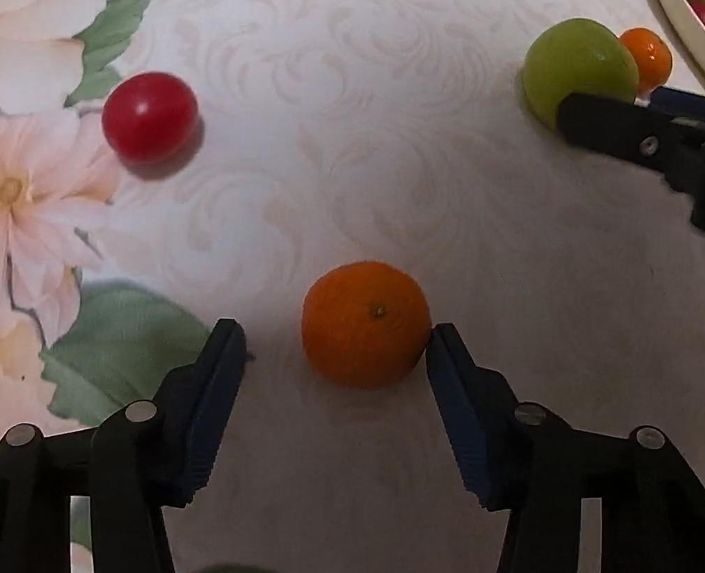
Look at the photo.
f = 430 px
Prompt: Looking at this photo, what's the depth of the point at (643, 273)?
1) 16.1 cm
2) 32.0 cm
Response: 1) 16.1 cm

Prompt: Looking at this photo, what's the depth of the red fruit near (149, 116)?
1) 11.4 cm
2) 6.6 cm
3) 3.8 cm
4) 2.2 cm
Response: 1) 11.4 cm

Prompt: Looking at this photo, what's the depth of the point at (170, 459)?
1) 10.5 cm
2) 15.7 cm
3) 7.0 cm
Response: 3) 7.0 cm

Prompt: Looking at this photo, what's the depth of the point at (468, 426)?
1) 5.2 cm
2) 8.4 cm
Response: 2) 8.4 cm

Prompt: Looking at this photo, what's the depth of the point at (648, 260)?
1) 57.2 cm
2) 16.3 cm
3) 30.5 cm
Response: 2) 16.3 cm

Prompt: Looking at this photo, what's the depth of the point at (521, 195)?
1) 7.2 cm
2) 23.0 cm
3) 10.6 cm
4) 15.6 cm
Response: 4) 15.6 cm

